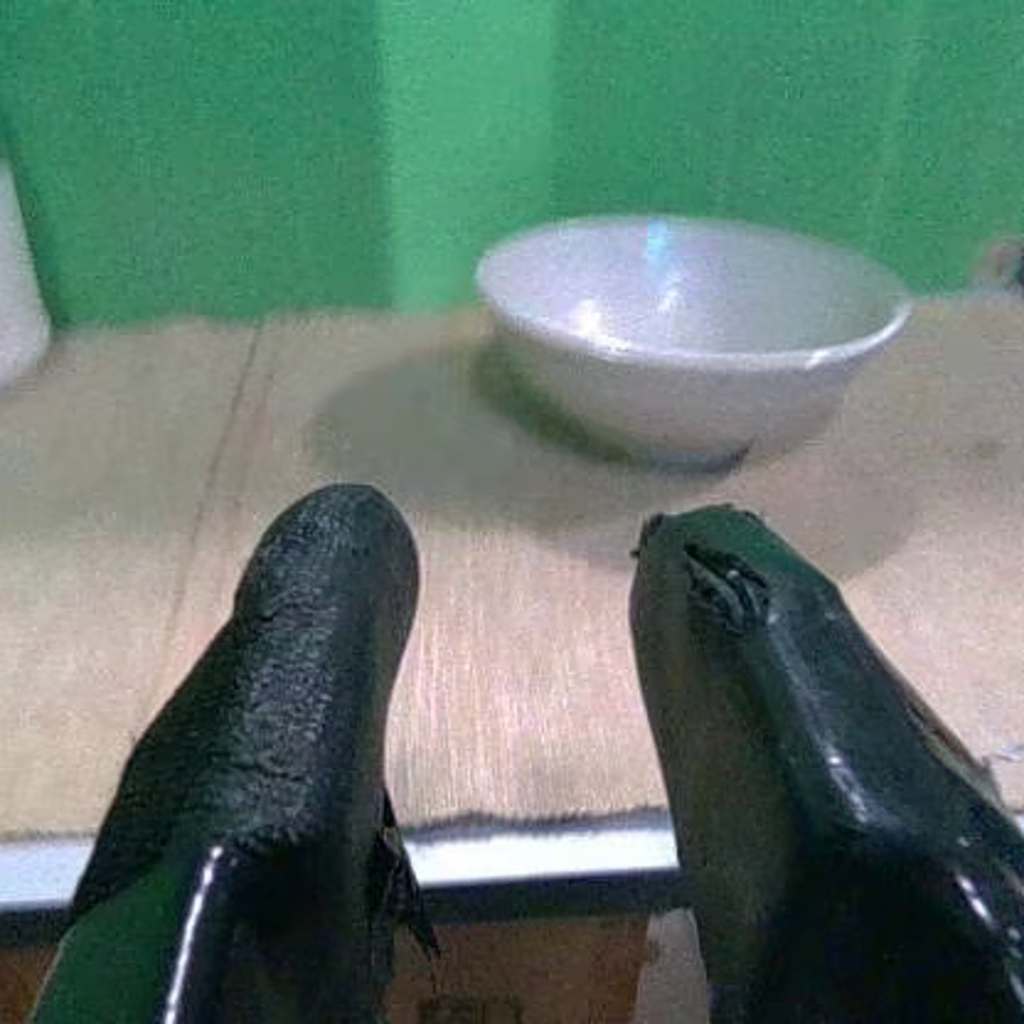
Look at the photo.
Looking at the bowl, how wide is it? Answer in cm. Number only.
13.3

